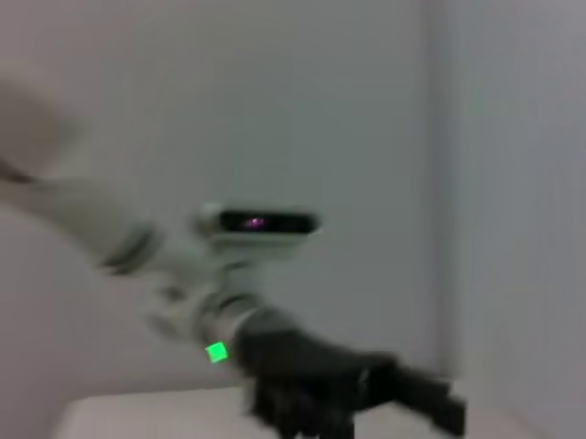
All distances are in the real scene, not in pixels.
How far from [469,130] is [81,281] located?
60.5 cm

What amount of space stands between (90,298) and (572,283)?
63.8cm

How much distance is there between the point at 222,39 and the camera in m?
0.800

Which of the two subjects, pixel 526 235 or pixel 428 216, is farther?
pixel 428 216

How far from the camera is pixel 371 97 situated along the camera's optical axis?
2.799 ft

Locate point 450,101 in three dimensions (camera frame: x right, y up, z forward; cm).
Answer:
(23.3, 18.6, 86.1)

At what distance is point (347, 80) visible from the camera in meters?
0.844

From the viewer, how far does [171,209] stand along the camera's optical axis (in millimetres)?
810

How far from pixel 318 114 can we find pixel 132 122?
0.887 ft

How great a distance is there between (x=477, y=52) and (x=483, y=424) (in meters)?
0.512

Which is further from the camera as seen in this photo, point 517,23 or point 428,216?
point 428,216

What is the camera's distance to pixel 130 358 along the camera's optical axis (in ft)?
2.697

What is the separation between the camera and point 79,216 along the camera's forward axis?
422 mm

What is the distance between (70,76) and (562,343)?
722mm

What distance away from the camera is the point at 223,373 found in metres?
0.850

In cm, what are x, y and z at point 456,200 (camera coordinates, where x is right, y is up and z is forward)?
(24.7, 3.3, 87.3)

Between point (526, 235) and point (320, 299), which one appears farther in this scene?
point (320, 299)

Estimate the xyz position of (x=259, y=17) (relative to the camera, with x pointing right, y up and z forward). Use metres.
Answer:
(-0.057, 0.296, 0.808)

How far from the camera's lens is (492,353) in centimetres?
80.6

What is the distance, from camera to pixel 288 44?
2.694 feet

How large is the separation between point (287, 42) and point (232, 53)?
83 millimetres
